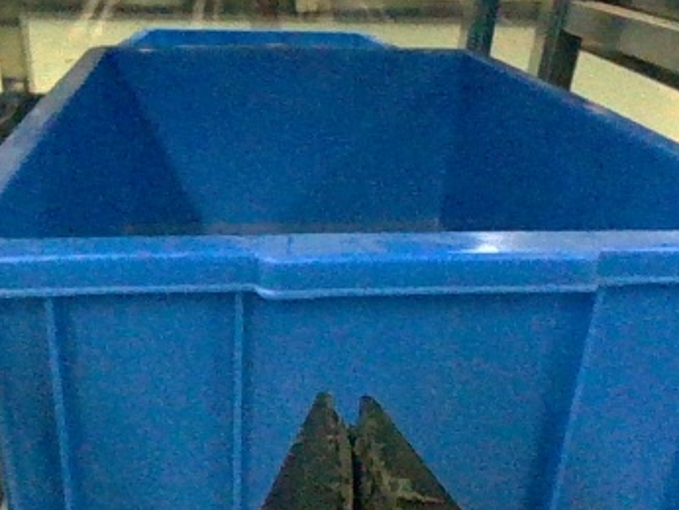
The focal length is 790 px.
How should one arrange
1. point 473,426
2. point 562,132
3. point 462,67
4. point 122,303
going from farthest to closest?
1. point 462,67
2. point 562,132
3. point 473,426
4. point 122,303

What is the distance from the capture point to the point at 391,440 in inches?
3.56

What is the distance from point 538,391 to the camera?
1.050ft

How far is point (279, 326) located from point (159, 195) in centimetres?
47.8

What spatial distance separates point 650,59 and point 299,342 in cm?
72.4

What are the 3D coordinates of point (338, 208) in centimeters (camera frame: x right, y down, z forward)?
(-0.2, -4.5, 77.3)

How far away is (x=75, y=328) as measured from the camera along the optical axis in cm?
27.2

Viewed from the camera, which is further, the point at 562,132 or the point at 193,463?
the point at 562,132

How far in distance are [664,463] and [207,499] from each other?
19.6 cm

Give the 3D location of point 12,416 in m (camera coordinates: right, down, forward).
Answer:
(-0.125, 0.062, 0.292)

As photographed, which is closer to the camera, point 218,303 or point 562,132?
point 218,303

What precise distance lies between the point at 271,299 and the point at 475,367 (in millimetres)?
87

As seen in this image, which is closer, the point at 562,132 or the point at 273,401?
the point at 273,401

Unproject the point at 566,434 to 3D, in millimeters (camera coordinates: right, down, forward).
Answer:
(90, 72, 325)

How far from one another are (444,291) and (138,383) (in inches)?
4.58

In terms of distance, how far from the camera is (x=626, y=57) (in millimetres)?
962

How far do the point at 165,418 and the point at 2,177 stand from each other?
0.415ft

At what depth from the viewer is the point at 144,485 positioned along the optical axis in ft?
1.016

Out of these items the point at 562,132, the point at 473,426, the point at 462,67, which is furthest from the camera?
the point at 462,67

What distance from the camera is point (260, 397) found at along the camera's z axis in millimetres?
298

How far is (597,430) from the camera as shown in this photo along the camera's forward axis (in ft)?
1.099

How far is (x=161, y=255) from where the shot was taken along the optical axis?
26.2 cm

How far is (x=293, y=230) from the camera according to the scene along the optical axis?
761mm
